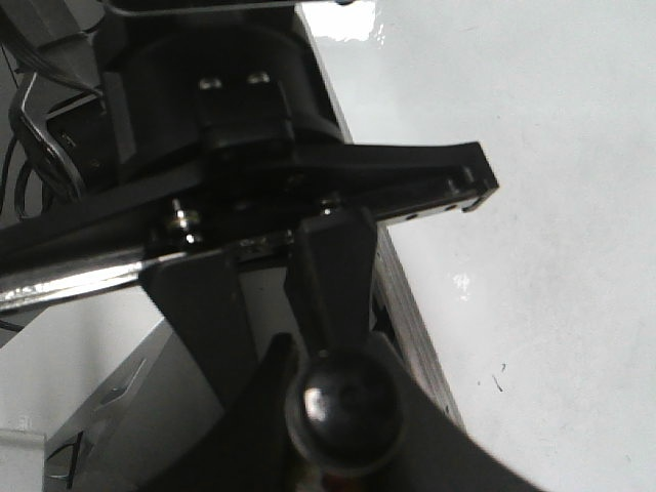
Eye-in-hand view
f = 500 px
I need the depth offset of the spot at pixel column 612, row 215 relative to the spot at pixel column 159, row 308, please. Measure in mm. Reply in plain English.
by 161 mm
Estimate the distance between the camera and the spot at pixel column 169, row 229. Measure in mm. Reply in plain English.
It's about 131 mm away.
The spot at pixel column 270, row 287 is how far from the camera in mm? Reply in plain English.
Depth: 163 mm.
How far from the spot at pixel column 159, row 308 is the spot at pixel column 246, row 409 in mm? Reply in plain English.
56 mm
